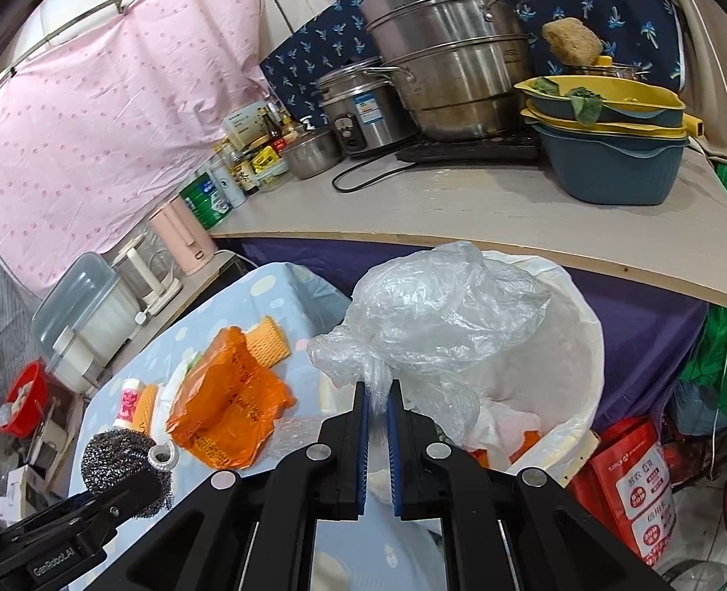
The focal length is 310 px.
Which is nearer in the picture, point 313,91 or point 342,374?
point 342,374

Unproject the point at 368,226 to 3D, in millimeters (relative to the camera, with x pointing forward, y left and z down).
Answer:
(448, -7, -101)

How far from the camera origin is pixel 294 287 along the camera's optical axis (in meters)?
0.504

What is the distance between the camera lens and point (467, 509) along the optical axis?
0.052 metres

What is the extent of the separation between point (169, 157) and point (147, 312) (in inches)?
22.99

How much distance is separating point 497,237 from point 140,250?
927mm

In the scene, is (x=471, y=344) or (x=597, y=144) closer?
(x=471, y=344)

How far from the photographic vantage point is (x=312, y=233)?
529 millimetres

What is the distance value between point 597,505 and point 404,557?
608 mm

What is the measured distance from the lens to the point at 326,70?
906 mm

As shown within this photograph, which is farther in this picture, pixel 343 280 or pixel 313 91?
pixel 313 91

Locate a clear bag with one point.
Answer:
[441,300]

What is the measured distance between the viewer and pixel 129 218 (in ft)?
2.772

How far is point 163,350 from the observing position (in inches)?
20.00

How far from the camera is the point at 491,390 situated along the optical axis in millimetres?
403

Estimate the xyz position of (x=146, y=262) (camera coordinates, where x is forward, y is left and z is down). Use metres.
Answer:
(0.750, 0.648, -0.108)

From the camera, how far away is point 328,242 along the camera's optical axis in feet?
2.211

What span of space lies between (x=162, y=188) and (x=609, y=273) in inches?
49.83
